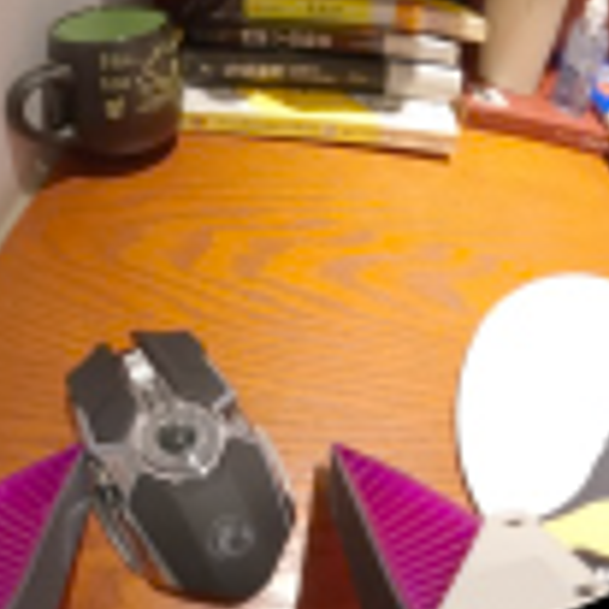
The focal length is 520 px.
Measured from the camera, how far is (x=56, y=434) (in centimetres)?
20.5

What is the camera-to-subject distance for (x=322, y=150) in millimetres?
375

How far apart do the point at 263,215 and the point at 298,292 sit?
0.066m

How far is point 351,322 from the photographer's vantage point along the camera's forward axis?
270mm

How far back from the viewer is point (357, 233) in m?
0.316

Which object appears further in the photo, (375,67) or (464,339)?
(375,67)

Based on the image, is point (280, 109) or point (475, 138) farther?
point (475, 138)

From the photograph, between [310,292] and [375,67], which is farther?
[375,67]

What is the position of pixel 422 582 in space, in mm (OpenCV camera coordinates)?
(27, 57, 93)

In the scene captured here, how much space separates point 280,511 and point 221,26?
35.5 centimetres

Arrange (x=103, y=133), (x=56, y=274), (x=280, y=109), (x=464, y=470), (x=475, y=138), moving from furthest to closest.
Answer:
(x=475, y=138), (x=280, y=109), (x=103, y=133), (x=56, y=274), (x=464, y=470)

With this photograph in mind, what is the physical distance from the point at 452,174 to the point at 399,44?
0.364ft

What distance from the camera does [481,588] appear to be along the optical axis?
0.281ft

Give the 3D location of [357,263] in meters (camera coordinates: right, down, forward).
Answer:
(0.031, -0.023, 0.300)

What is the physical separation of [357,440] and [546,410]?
0.337ft

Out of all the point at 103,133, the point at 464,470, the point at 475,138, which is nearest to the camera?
the point at 464,470

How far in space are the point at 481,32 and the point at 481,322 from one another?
257 millimetres

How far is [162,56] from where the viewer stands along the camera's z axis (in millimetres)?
289

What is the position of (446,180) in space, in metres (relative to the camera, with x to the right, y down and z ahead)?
(0.108, -0.089, 0.368)

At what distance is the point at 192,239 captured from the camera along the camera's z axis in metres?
0.297

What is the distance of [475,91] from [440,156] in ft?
0.342

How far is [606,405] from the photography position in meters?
0.246

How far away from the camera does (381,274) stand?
29.5cm
